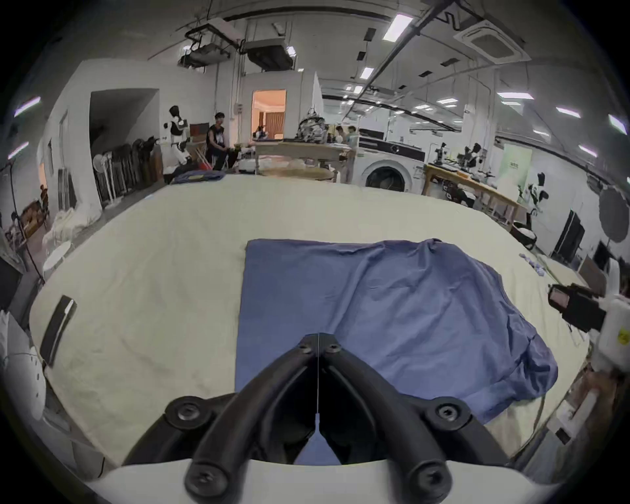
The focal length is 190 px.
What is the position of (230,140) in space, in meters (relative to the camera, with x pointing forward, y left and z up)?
(4.725, 2.608, 3.466)

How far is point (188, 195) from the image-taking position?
60.9 centimetres

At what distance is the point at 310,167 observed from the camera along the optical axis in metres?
1.932

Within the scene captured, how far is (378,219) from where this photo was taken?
1.911ft

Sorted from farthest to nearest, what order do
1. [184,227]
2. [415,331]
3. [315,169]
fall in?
1. [315,169]
2. [184,227]
3. [415,331]

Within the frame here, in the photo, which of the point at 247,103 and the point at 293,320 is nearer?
the point at 293,320

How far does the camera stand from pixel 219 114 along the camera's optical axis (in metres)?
2.689

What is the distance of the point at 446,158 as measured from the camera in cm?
489.0

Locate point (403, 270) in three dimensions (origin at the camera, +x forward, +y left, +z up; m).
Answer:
(0.366, -0.187, -0.037)

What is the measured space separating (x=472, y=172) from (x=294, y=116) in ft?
17.220

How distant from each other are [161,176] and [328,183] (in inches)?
180.69

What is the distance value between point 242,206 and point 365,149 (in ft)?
3.693

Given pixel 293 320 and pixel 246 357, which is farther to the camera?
pixel 293 320

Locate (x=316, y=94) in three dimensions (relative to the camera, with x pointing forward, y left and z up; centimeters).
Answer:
(494.4, -2.6, 547.5)

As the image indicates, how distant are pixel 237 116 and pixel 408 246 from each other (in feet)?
21.596

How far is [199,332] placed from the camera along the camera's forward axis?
0.701 feet

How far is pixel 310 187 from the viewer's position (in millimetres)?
798

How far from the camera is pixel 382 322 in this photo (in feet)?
0.868

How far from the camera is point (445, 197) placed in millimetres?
3795

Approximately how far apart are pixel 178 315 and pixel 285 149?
1.484m

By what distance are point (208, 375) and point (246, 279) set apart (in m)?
0.171

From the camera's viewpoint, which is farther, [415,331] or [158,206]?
[158,206]

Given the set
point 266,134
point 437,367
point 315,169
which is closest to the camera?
point 437,367
